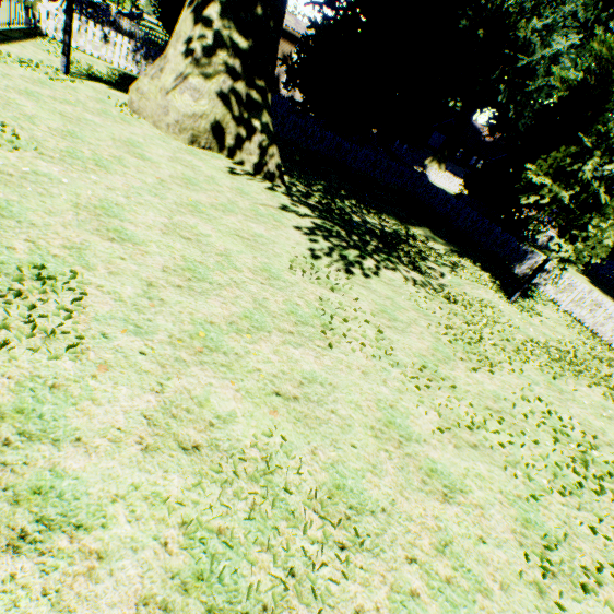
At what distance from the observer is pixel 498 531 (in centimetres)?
416

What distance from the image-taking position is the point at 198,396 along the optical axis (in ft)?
12.3

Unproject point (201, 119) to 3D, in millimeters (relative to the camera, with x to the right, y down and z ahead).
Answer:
(-3195, -5678, 10223)

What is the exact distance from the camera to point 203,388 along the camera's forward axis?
3856mm

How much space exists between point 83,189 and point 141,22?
61.4m

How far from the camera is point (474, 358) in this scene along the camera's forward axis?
749 centimetres

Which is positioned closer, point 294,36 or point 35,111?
point 35,111

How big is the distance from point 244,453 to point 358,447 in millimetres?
1425

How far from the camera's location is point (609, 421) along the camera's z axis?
7972 millimetres

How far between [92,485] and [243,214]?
651cm

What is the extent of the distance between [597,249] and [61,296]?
12106mm

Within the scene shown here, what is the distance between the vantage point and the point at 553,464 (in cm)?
562

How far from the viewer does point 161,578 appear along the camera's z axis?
2486 millimetres

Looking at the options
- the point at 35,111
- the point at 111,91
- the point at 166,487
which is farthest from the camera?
the point at 111,91

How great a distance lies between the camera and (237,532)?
2921 mm

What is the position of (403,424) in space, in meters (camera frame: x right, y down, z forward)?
(1.30, 1.58, 4.86)

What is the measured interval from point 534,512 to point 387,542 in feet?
8.22

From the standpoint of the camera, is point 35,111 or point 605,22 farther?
point 605,22

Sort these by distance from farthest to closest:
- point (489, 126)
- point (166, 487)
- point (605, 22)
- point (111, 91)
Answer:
point (489, 126)
point (605, 22)
point (111, 91)
point (166, 487)

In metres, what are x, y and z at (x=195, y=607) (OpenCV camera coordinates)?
(-0.76, 2.03, 2.45)

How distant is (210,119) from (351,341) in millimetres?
8583

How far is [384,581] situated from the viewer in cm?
314
